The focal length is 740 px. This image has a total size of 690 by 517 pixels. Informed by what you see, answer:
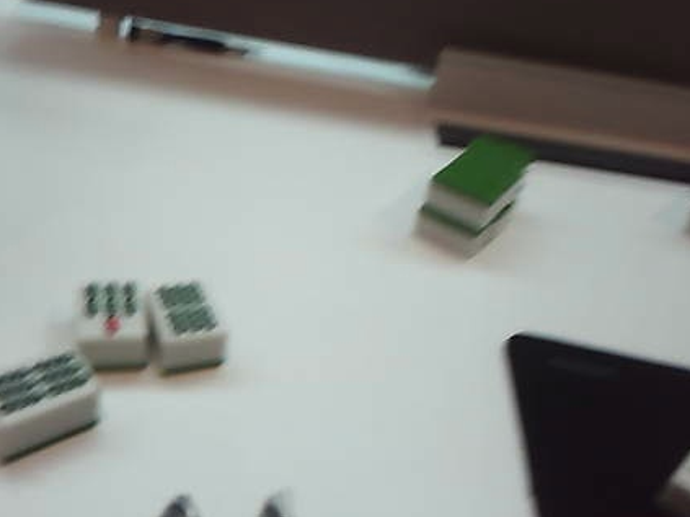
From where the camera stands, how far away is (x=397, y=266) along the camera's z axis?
0.491 m

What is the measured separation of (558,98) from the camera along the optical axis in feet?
2.412

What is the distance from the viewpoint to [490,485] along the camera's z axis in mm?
350

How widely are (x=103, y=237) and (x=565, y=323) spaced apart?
0.961ft

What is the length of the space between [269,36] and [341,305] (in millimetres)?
385

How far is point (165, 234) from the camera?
0.472m

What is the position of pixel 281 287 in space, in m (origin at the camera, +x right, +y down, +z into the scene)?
(-0.038, 0.018, 0.446)

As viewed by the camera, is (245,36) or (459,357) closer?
(459,357)

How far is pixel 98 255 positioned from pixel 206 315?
107mm

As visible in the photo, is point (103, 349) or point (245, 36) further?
point (245, 36)

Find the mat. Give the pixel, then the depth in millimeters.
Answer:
[656,498], 360 millimeters

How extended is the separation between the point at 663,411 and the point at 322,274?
0.204 meters

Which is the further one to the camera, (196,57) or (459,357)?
(196,57)

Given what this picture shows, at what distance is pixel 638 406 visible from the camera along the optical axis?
0.412 m

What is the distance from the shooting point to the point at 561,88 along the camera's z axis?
0.730 metres

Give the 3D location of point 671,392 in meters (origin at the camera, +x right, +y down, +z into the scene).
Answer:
(0.180, 0.074, 0.428)

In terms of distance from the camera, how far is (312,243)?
1.624ft

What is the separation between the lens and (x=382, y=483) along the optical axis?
33.8 centimetres
